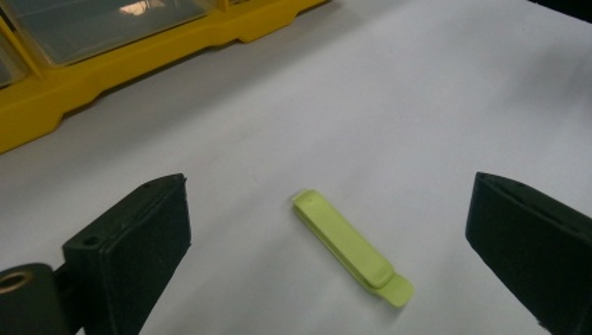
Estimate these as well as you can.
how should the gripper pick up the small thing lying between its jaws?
grip across its narrow sides, gently

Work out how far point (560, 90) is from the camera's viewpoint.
24 cm from the camera.

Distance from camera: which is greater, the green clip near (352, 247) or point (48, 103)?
That would be point (48, 103).

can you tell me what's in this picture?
a light green plastic clip lies on a white surface between two dark gripper jaws, with part of a yellow case with clear panels at the top left.

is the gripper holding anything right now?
no, the jaws are open and not touching anything.

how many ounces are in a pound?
16 ounces

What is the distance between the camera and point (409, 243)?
Point (409, 243) sits about 15 cm away.

